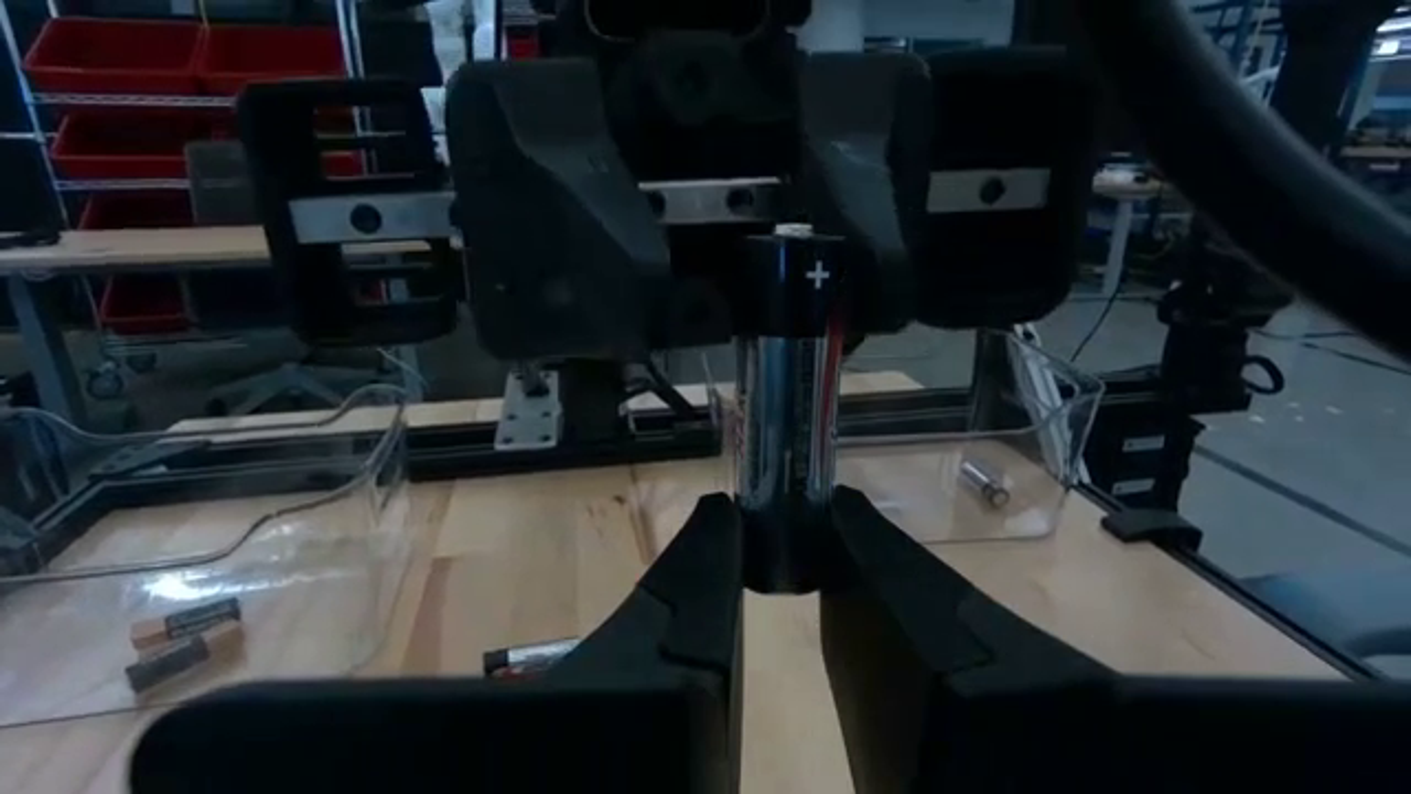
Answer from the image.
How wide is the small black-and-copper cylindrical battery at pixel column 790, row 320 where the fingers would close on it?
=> 1.3 centimetres.
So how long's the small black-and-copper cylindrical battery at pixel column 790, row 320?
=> 4.9 centimetres.
